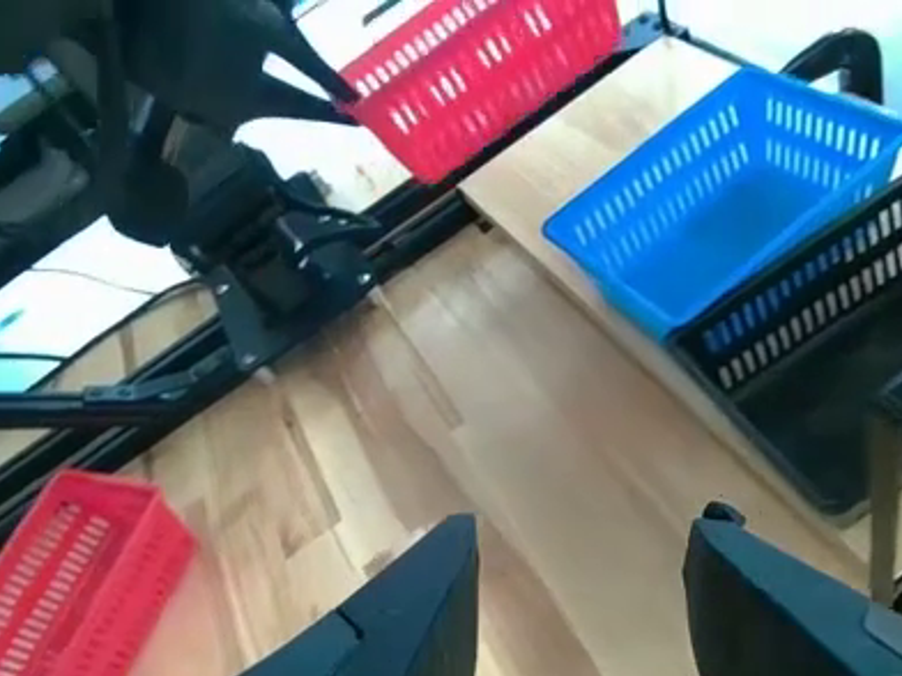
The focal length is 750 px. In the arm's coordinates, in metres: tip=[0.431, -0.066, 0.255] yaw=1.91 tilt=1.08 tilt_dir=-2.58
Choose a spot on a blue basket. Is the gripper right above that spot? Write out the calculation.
Blue basket: pixel (774, 152)
Where the gripper would land: below the picture
Gap right in the picture ≈ 0.073 m
Gap up in the picture ≈ 0.335 m
Picture right, in the arm's axes = (cos(yaw), sin(yaw)) = (cos(1.91), sin(1.91)) = (-0.333, 0.943)
Picture up, in the arm's axes = (-sin(yaw), cos(yaw)) = (-0.943, -0.333)
Move = gap right × picture right + gap up × picture up = 0.073 × (-0.333, 0.943) + 0.335 × (-0.943, -0.333) = (-0.340, -0.043) m
New position = tip + move = (0.431, -0.066) + (-0.340, -0.043) = (0.091, -0.109) m
Distance to move = √((-0.340)² + (-0.043)²) = 0.343 m
Lined up (within 0.02 m)? 0.343 ≥ 0.02, so no
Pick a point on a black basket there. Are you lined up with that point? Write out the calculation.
Black basket there: pixel (801, 343)
Where the gripper would land: below the picture
Gap right in the picture ≈ 0.055 m
Gap up in the picture ≈ 0.199 m
Picture right, in the arm's axes = (cos(yaw), sin(yaw)) = (cos(1.91), sin(1.91)) = (-0.333, 0.943)
Picture up, in the arm's axes = (-sin(yaw), cos(yaw)) = (-0.943, -0.333)
Move = gap right × picture right + gap up × picture up = 0.055 × (-0.333, 0.943) + 0.199 × (-0.943, -0.333) = (-0.206, -0.014) m
New position = tip + move = (0.431, -0.066) + (-0.206, -0.014) = (0.225, -0.080) m
Distance to move = √((-0.206)² + (-0.014)²) = 0.206 m
Lined up (within 0.02 m)? 0.206 ≥ 0.02, so no
